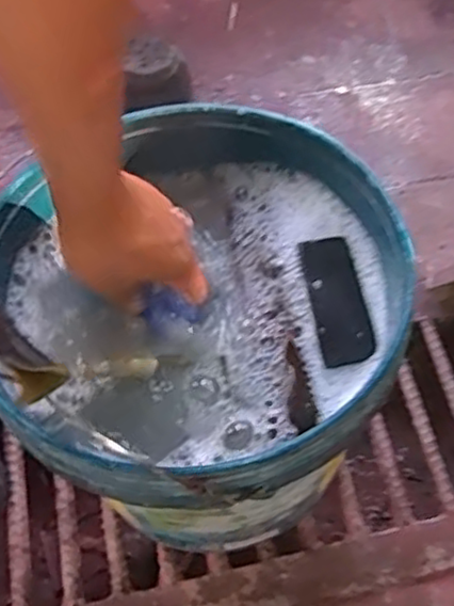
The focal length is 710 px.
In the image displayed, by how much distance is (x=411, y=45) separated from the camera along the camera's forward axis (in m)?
1.08

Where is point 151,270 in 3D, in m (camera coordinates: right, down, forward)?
(-0.052, -0.023, 0.513)

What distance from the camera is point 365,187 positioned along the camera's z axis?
542 millimetres

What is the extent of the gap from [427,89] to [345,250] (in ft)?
1.87

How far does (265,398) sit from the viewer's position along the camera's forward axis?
533mm

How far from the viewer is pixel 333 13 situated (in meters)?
1.15

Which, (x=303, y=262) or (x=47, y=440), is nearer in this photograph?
(x=47, y=440)

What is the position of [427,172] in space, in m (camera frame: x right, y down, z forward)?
(0.282, -0.183, 0.971)

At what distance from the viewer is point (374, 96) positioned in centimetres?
102.7

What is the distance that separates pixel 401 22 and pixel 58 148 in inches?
33.76

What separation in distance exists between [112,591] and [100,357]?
27.1cm

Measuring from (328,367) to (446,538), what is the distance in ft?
0.98

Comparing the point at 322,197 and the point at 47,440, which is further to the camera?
the point at 322,197

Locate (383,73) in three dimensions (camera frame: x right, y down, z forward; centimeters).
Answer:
(23.7, -35.0, 105.5)

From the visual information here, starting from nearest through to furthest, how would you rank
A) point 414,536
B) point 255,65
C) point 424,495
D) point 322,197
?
point 322,197 → point 414,536 → point 424,495 → point 255,65

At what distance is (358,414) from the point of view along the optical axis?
1.498ft

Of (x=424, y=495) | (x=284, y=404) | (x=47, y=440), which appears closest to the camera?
(x=47, y=440)

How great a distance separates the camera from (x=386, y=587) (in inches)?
27.13

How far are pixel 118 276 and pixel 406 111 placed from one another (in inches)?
25.82

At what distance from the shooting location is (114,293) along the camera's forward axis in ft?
1.71

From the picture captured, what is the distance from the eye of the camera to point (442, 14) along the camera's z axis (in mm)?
1109

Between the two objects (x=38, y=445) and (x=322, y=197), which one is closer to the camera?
(x=38, y=445)

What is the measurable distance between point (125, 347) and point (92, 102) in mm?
216
